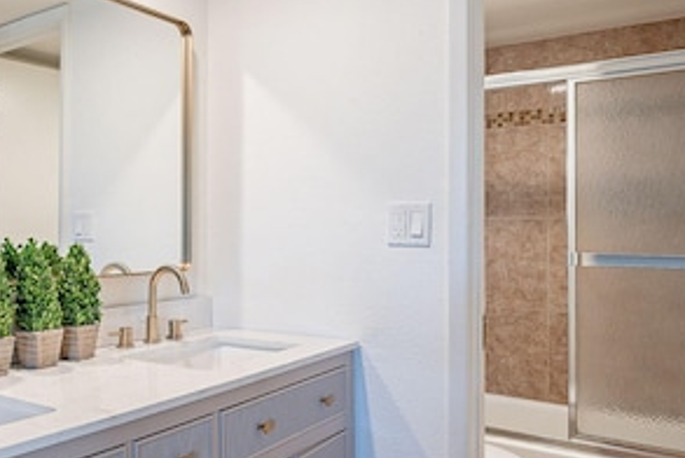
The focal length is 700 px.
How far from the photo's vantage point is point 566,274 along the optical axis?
3480 millimetres

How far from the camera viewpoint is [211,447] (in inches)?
57.5

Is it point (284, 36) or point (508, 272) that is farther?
point (508, 272)

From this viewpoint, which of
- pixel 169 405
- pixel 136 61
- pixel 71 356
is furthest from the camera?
pixel 136 61

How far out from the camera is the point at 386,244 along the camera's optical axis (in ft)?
6.72

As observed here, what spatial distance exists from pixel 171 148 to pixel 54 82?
51 centimetres

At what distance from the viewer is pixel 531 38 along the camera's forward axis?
143 inches

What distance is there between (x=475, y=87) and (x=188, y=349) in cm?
107

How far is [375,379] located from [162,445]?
33.7 inches

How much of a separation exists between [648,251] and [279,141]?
181cm

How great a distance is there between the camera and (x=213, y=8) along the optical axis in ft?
7.68

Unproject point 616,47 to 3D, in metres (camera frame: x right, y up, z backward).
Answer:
(1.19, 0.82, -3.49)

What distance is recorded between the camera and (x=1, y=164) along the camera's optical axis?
158 centimetres

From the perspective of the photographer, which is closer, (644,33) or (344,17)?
(344,17)

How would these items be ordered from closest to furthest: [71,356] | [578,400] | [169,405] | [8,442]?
[8,442] → [169,405] → [71,356] → [578,400]

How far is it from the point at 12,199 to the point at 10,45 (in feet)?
1.27

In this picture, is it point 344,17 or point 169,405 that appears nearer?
point 169,405

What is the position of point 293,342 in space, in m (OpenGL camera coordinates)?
(-0.16, -0.33, -2.06)

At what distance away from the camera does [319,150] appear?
84.6 inches

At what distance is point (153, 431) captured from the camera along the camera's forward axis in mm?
1294

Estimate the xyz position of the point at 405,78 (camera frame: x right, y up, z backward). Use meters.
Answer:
(0.16, 0.42, -2.02)

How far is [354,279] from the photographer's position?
2098 mm

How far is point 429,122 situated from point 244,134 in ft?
2.03
